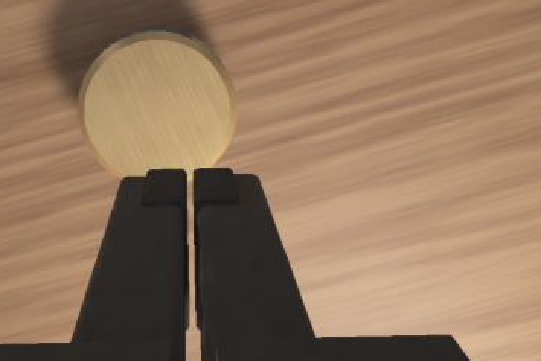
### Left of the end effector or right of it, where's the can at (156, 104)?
left

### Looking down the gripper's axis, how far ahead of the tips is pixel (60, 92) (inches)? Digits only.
9.6

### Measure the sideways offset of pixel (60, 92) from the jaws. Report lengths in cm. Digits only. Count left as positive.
7.3

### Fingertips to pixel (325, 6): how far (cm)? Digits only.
26.3

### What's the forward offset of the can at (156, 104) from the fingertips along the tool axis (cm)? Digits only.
21.1

